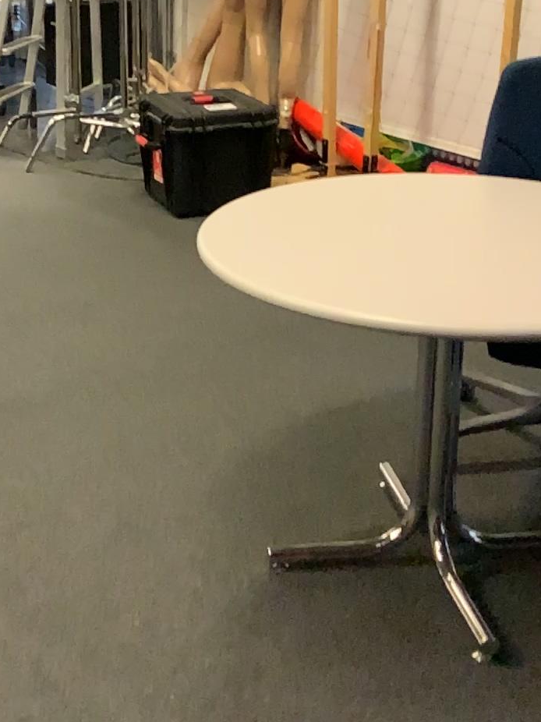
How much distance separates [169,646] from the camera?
2.44 meters

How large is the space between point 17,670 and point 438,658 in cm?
79

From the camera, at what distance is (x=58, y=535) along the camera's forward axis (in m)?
2.79

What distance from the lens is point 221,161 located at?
4.83 m

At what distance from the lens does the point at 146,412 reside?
3.36 metres

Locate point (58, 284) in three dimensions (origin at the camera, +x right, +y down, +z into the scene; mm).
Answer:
(-719, -258, 4179)

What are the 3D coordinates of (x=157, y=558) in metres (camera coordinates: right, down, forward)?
(-0.24, 0.42, 2.72)

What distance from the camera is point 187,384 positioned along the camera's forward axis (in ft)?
11.6

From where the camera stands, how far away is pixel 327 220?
2.52 m

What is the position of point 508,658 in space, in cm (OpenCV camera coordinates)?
(44, 55, 247)

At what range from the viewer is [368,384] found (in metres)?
3.59

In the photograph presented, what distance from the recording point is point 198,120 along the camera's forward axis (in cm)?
483

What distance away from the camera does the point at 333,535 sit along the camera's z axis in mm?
2867
